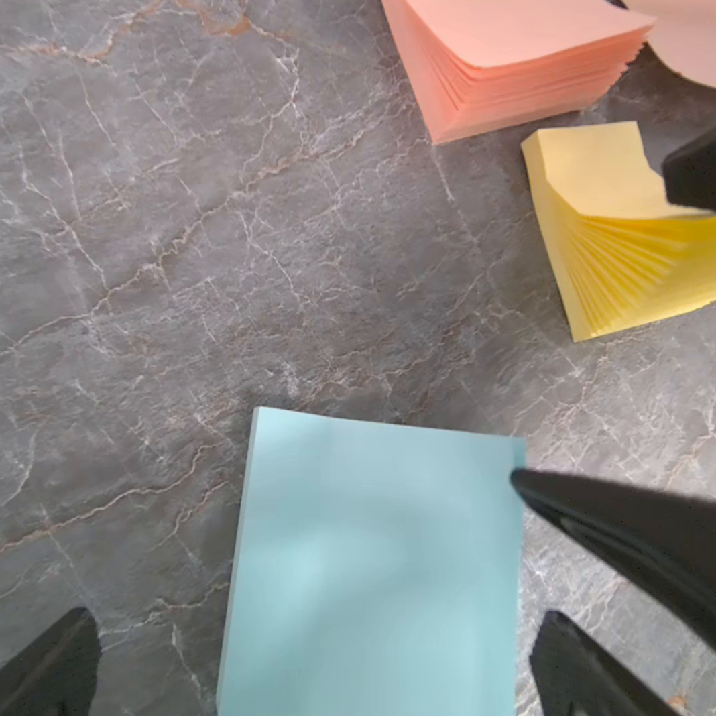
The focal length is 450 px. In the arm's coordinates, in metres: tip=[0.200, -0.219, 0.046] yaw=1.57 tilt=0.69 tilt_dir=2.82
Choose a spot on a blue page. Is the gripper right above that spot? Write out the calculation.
Blue page: pixel (372, 615)
Spot straight below the gripper: (281, 597)
Gap right in the picture ≈ 0.025 m
Gap up in the picture ≈ -0.005 m
Picture right, in the arm's axes = (cos(yaw), sin(yaw)) = (cos(1.57), sin(1.57)) = (0.001, 1.000)
Picture up, in the arm's axes = (-sin(yaw), cos(yaw)) = (-1.000, 0.001)
Move = gap right × picture right + gap up × picture up = 0.025 × (0.001, 1.000) + (-0.005) × (-1.000, 0.001) = (0.005, 0.025) m
Target = tip + move = (0.200, -0.219) + (0.005, 0.025) = (0.205, -0.194) m
Length of the move = √(0.005² + 0.025²) = 0.025 m
Lined up (within 0.02 m)? 0.025 ≥ 0.02, so no
